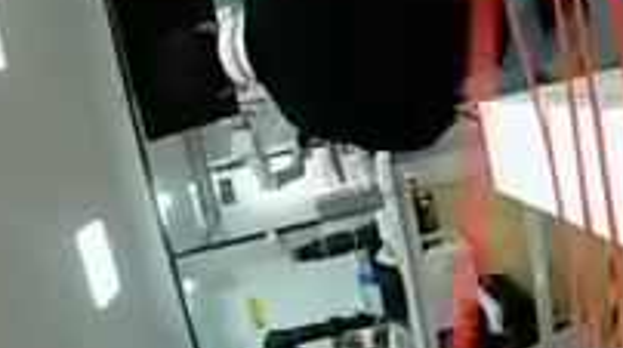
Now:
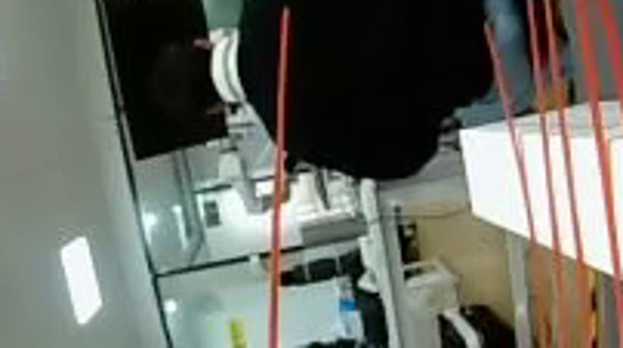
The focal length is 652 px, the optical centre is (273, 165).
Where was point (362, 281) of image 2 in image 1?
[380, 255]
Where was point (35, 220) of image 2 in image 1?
[48, 208]
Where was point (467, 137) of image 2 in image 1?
[488, 109]
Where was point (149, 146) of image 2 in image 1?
[161, 127]
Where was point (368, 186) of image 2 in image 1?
[383, 158]
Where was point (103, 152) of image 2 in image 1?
[115, 135]
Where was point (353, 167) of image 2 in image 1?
[367, 140]
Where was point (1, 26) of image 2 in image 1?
[6, 13]
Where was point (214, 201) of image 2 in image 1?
[229, 179]
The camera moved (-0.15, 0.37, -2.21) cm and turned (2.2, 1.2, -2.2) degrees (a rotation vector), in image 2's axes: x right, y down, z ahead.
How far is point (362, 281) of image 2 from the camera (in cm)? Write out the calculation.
Match in image 1: (380, 255)
Lens distortion: small
Without the rotation = (380, 255) rotated by (-2.2, -1.2, 2.2) degrees = (363, 284)
Parallax in y = 284 − 281 = 3 px, too small to triangulate
Estimated depth ≈ 205.0 cm
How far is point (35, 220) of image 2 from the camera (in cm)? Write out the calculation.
Match in image 1: (48, 208)
Lens distortion: too large to triangulate
Estimated depth ≈ 415.9 cm
